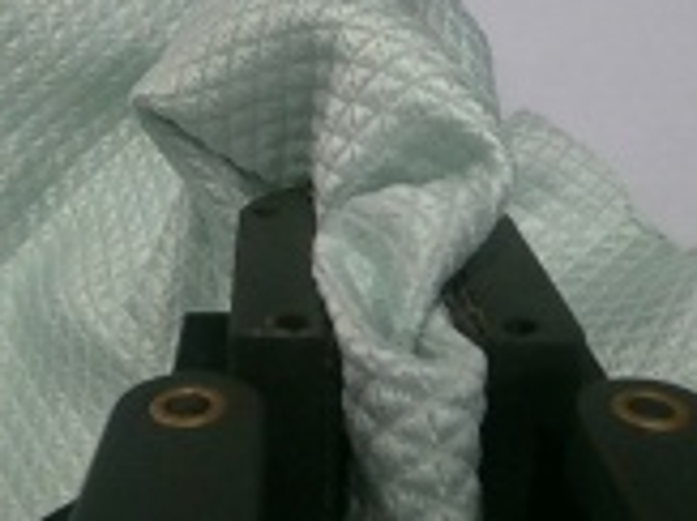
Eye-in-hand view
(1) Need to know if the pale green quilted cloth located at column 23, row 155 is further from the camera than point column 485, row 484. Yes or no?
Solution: yes
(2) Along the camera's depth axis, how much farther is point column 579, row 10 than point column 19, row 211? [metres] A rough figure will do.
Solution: ~0.05 m
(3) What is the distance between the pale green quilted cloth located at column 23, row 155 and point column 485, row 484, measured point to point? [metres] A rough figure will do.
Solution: ~0.07 m
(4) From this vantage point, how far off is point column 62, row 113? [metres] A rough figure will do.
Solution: ~0.11 m
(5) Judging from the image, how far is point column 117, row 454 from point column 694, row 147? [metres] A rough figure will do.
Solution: ~0.12 m
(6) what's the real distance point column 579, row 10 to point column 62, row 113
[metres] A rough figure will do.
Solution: ~0.09 m
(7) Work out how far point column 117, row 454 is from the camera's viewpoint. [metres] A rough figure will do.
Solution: ~0.06 m
